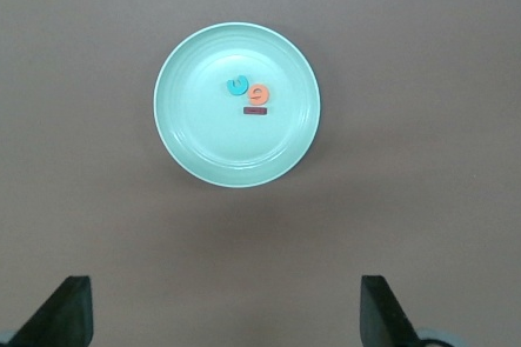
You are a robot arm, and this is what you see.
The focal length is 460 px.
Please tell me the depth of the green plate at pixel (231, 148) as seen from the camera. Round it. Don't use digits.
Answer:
Fifty-six centimetres
